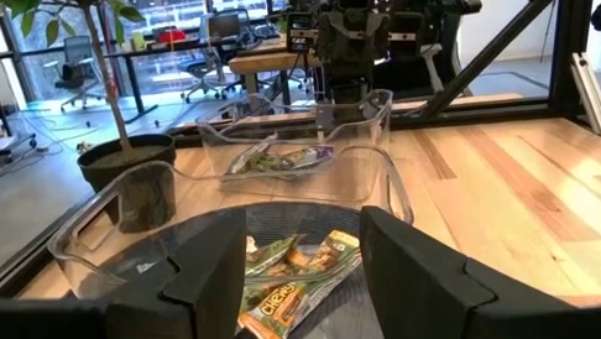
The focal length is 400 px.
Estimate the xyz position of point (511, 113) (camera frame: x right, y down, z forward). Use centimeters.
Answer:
(37.0, -10.0, 73.3)

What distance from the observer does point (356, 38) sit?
56.5cm

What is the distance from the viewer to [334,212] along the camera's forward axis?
1.583ft

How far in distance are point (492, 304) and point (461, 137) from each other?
26.32 inches

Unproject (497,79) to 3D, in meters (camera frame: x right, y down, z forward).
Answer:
(1.765, -0.810, 3.714)

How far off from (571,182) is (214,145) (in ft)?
1.545

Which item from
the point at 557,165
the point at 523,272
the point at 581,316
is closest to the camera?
the point at 581,316

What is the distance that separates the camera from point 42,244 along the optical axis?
46.2 cm

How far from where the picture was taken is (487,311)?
0.193ft

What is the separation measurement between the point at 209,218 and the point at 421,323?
45.5 centimetres

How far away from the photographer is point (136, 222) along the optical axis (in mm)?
487

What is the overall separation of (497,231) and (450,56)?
2.001m

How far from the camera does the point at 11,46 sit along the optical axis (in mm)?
3817

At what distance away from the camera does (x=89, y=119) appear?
4404mm

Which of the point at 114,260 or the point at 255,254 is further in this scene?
the point at 114,260

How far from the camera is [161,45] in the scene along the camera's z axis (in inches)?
159.73

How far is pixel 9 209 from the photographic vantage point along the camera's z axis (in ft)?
8.538

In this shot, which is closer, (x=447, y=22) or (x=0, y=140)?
(x=447, y=22)

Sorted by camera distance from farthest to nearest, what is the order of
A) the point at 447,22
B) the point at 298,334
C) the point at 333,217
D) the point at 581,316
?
the point at 447,22
the point at 333,217
the point at 298,334
the point at 581,316

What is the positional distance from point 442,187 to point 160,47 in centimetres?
408.0

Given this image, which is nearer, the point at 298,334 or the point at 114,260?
the point at 298,334

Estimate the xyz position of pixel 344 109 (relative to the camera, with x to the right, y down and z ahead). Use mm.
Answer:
(75, -106, 711)

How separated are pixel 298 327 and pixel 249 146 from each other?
34.2 cm
